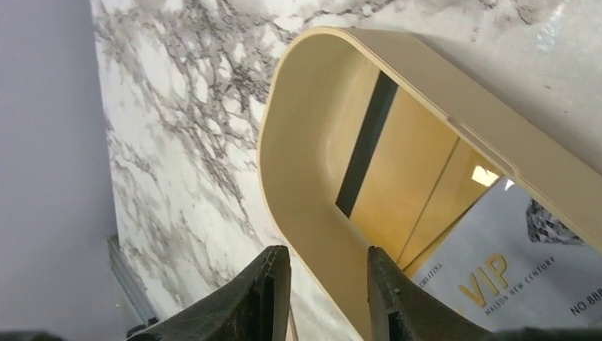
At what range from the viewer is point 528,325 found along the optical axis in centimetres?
14.3

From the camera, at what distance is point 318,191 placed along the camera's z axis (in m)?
0.225

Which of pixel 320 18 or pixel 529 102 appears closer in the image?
pixel 529 102

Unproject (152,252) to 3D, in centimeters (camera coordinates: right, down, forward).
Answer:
(-18.5, 10.4, 55.8)

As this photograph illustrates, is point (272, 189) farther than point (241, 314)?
Yes

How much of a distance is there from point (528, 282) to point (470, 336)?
0.300 feet

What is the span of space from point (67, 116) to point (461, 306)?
24.50 inches

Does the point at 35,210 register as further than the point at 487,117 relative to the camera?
Yes

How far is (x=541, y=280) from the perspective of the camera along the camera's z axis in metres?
0.137

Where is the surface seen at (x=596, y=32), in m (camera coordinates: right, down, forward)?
(0.089, -0.042, 0.124)

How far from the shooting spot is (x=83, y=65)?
62.4 cm

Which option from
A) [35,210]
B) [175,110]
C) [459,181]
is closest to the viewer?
[459,181]

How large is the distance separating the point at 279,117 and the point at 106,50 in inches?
16.27

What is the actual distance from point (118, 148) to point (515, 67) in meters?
0.536

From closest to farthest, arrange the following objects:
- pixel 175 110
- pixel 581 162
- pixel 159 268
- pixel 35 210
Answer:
pixel 581 162
pixel 175 110
pixel 159 268
pixel 35 210

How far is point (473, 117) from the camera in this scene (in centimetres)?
12.7

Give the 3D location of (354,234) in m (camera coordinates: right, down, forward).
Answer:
(0.027, 0.032, 0.214)

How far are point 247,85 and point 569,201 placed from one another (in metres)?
0.224

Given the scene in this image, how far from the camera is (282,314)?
125 millimetres

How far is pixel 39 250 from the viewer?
2.275 feet

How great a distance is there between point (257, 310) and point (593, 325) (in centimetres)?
10.7

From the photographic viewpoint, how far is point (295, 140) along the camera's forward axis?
21.4 centimetres

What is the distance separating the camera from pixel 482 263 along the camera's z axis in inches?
6.15
